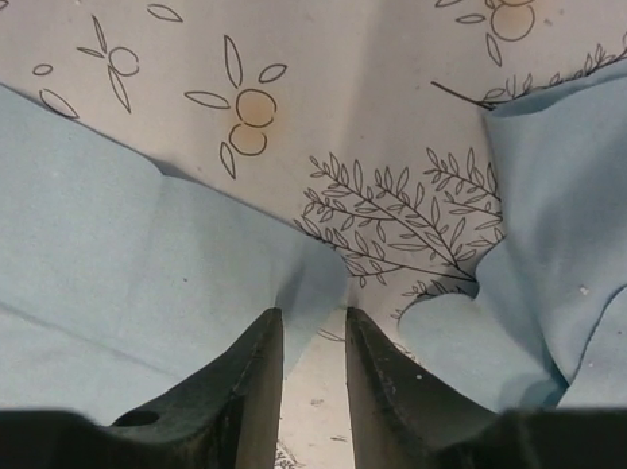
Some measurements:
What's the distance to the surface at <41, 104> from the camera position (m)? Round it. 0.13 m
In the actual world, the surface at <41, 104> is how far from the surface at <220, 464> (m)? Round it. 0.10 m
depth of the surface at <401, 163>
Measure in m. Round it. 0.13 m
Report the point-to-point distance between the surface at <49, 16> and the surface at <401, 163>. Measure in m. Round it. 0.09 m
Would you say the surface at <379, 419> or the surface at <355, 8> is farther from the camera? The surface at <355, 8>
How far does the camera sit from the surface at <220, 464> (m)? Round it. 0.06 m
